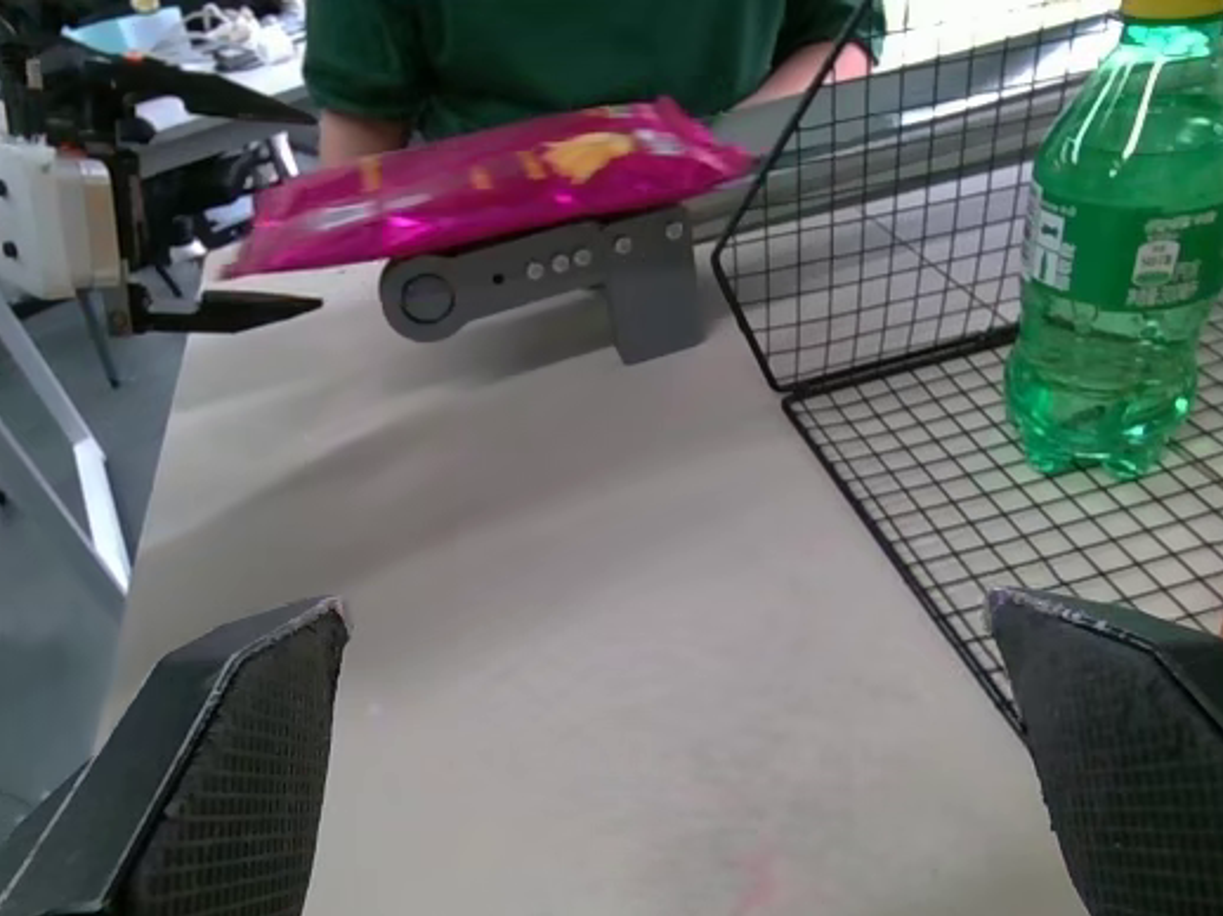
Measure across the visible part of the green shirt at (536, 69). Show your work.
Real size ≈ 41.1 cm
Opposite edges: (305, 69), (770, 69)
Size in the image = 770 - 305 = 465 px
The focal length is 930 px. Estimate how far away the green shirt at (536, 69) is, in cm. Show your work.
Distance = focal length * real size / size in the image = 930 * 41.1 / 465 = 82.2 cm
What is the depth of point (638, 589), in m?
0.324
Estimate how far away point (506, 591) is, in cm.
33.5
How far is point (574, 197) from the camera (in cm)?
38.7
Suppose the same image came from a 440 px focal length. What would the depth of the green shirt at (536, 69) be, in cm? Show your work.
Distance = focal length * real size / size in the image = 440 * 41.1 / 465 = 38.9 cm
